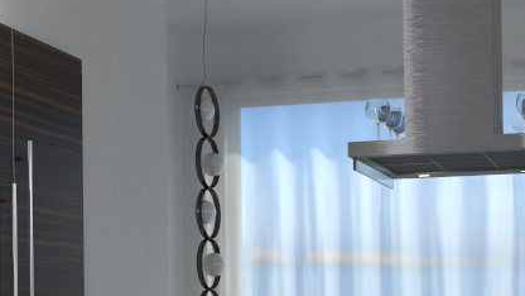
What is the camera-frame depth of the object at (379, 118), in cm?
549.0
